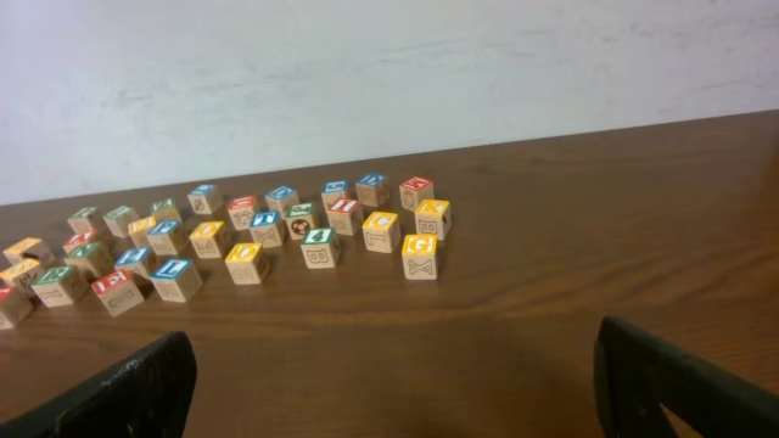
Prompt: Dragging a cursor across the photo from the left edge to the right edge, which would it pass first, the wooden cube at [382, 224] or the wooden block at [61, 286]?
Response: The wooden block.

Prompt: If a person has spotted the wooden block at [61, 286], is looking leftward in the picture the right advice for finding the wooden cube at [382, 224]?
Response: No.

